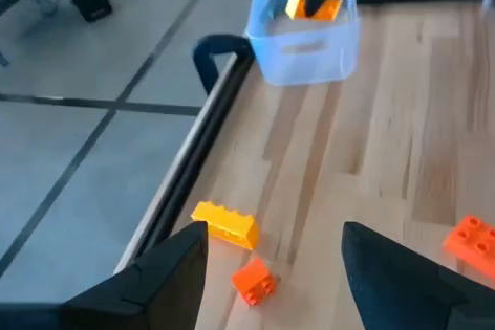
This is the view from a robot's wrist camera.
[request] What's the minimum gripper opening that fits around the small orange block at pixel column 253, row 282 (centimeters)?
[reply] Approximately 3.2 cm.
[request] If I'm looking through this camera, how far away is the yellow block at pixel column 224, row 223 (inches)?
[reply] Looks like 12.9 in.
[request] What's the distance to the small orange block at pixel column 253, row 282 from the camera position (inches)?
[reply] It's about 11.3 in away.
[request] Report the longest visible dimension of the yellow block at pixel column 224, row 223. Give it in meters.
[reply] I make the yellow block at pixel column 224, row 223 about 0.072 m.
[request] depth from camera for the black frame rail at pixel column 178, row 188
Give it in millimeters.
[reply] It's about 390 mm away.
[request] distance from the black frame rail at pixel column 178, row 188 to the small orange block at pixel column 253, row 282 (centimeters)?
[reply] Somewhere around 15.4 cm.
